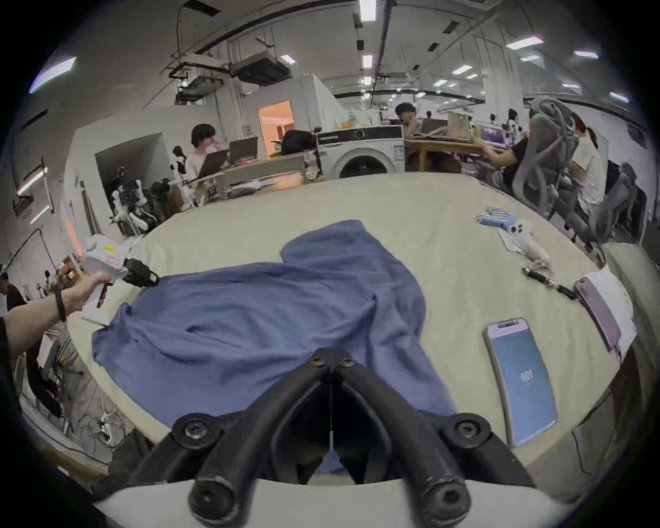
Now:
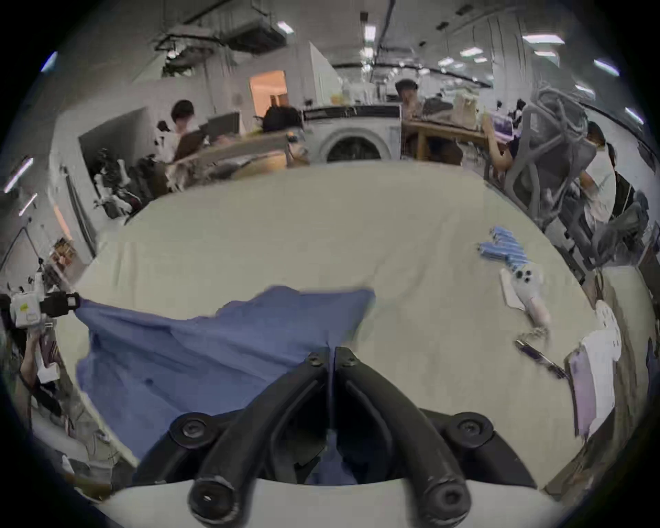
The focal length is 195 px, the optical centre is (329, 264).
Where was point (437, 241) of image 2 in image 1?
[445, 221]
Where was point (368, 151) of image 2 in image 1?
[375, 169]
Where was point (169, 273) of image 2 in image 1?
[200, 259]
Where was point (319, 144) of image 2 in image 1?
[332, 164]
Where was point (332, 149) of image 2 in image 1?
[344, 168]
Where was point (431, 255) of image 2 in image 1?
[442, 229]
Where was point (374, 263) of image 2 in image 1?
[395, 236]
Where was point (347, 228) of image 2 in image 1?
[368, 217]
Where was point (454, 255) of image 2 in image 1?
[462, 228]
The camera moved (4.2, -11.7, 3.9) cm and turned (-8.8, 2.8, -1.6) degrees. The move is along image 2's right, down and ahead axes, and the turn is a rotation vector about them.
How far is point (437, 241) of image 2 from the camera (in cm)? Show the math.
Match in image 1: (445, 221)
Lens distortion: too large to triangulate
Depth ≈ 38.5 cm
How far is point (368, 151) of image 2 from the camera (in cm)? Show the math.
Match in image 1: (375, 169)
Lens distortion: too large to triangulate
Depth ≈ 107.5 cm
